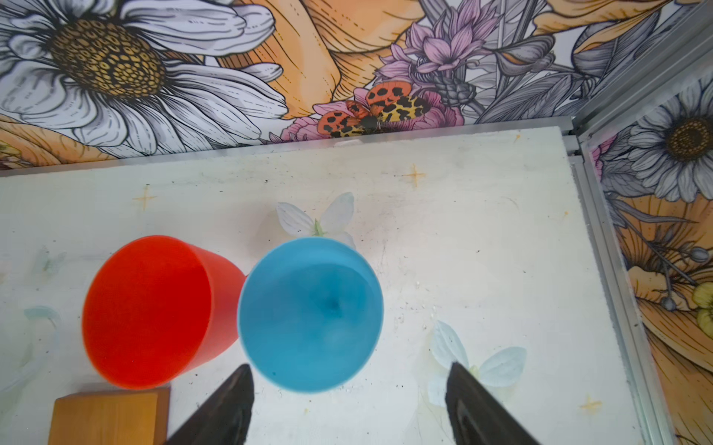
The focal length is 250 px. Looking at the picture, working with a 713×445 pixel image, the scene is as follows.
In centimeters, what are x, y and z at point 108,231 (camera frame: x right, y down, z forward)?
(-33.2, -0.7, 34.4)

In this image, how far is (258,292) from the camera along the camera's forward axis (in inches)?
6.23

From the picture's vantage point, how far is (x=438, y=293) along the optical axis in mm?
300

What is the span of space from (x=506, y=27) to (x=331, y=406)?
15.84 inches

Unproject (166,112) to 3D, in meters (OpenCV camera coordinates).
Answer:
(-0.224, -0.142, 0.307)

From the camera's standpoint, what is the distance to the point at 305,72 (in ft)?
0.870

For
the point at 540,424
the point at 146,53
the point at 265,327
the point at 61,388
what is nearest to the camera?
the point at 265,327

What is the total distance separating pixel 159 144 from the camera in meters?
0.361

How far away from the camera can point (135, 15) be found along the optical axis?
0.674 ft

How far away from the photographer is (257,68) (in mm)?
258

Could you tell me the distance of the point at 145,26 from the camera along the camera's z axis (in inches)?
8.42

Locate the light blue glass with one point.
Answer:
(310, 313)

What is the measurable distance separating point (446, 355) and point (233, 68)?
14.58 inches

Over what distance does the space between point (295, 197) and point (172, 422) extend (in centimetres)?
28.5

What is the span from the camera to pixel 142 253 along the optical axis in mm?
162

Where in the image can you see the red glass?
(150, 308)

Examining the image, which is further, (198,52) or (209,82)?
(209,82)

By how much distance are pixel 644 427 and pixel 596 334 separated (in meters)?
0.104
